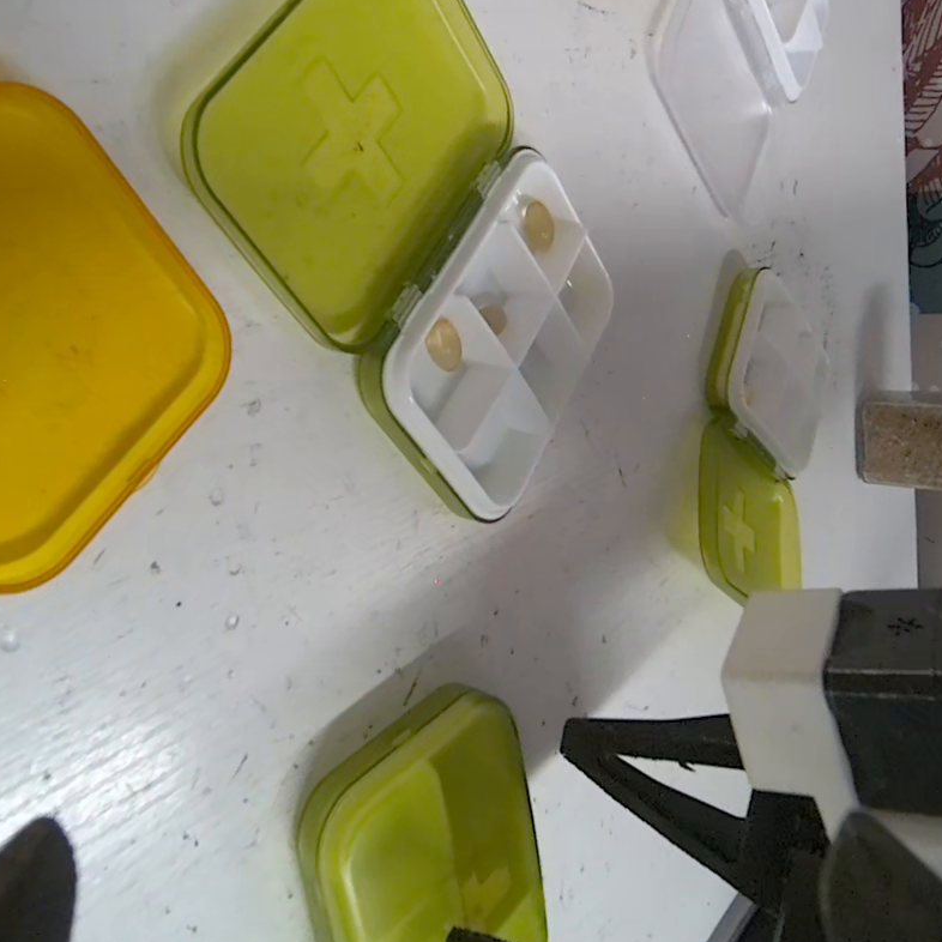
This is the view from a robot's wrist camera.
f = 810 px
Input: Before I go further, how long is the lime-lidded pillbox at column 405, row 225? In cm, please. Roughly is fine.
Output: 13cm
